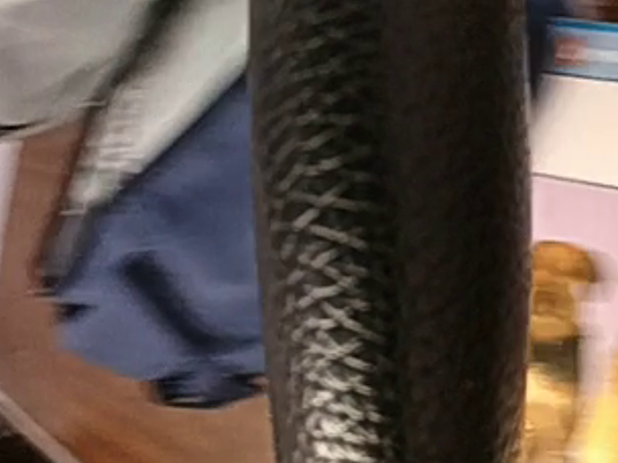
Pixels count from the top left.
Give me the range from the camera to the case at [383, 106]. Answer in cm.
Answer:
4.9
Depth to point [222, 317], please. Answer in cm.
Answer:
22.7
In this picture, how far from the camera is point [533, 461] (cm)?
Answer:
23.9
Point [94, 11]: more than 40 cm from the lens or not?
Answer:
nope
